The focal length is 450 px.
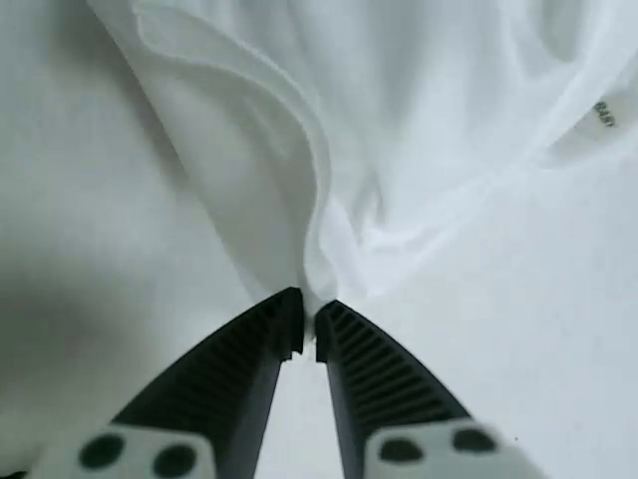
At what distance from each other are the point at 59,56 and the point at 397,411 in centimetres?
14.6

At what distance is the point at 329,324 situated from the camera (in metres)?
0.118

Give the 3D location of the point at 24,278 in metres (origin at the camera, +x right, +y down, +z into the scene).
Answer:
(-0.103, 0.013, 0.152)

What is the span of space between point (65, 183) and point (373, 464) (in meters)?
0.134

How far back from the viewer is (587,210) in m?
0.181

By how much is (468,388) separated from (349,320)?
9.4 cm

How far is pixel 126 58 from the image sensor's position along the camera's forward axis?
0.144 meters

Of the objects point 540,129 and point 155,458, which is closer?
point 155,458

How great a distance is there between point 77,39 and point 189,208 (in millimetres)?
63

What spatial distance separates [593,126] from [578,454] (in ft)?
0.466

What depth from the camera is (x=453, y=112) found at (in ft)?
0.518

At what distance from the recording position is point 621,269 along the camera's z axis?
0.188 m

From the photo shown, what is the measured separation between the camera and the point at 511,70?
0.157 m

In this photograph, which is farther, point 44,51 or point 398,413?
point 44,51

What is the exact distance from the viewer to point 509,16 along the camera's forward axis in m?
0.155

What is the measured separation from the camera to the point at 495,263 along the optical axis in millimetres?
179

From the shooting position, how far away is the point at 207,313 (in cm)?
16.4

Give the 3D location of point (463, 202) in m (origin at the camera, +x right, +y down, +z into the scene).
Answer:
(0.050, -0.014, 0.168)

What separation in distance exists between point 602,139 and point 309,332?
0.137 m

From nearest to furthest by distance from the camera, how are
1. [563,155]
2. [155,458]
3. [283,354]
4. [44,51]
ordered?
[155,458] < [283,354] < [44,51] < [563,155]

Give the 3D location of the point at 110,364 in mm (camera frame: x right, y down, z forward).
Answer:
(-79, 45, 162)

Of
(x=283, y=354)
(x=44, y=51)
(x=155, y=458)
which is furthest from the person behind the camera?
(x=44, y=51)

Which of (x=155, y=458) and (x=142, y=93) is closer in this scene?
(x=155, y=458)
